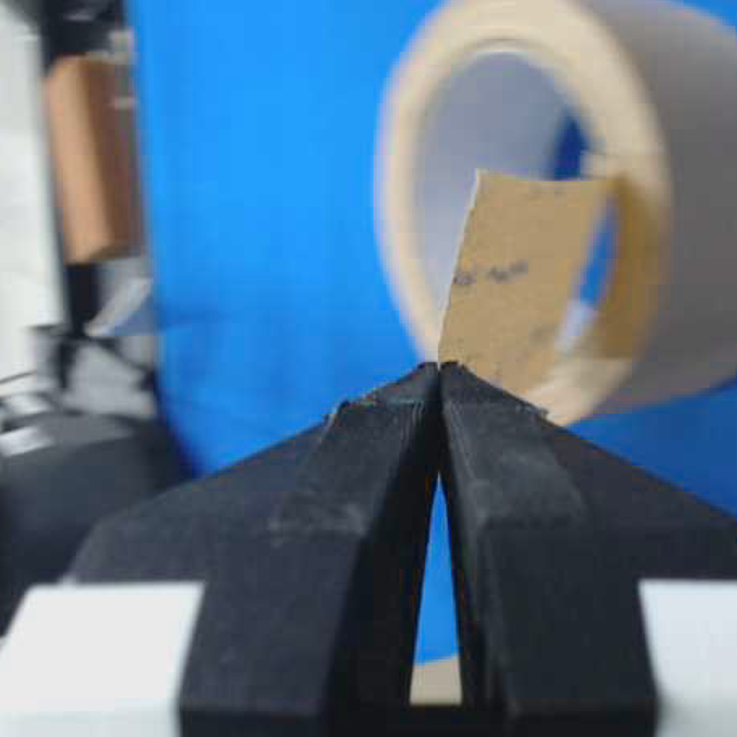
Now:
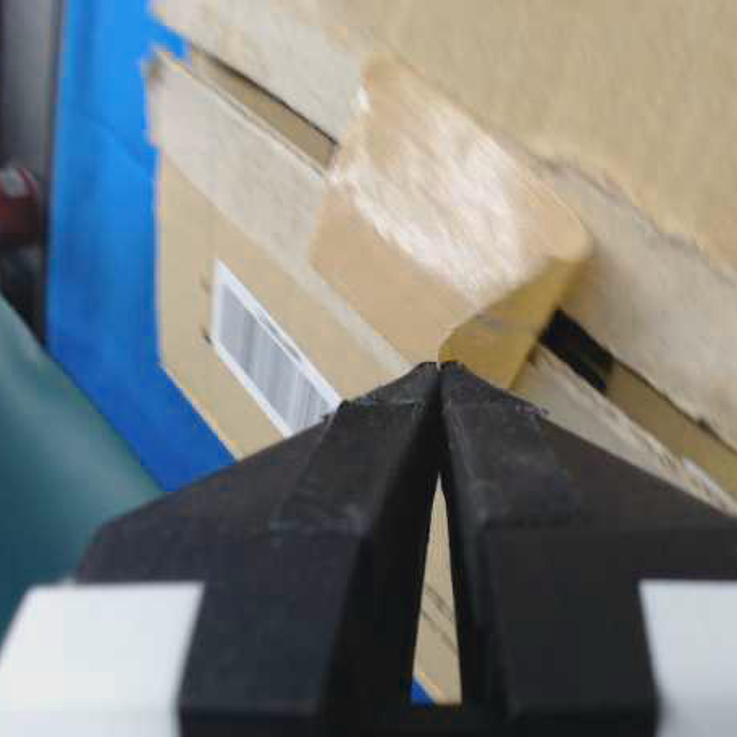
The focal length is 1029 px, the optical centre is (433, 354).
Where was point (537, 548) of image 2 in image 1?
on the gripper
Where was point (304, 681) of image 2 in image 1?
on the gripper
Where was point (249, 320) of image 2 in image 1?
out of view
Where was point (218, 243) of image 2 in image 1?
out of view
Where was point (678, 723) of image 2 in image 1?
on the gripper
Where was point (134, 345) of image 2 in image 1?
out of view
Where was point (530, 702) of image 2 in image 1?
on the gripper
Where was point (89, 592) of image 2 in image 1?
on the gripper
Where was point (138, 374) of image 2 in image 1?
out of view
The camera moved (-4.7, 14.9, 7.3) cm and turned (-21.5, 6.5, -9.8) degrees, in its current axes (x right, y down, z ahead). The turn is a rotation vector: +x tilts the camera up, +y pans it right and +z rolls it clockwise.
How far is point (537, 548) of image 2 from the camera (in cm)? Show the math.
Same point in image 1: it moves with the camera, so can't triangulate
Depth by eye ≈ 7.5 cm
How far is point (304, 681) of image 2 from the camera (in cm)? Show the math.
Same point in image 1: it moves with the camera, so can't triangulate
Depth by eye ≈ 6.3 cm
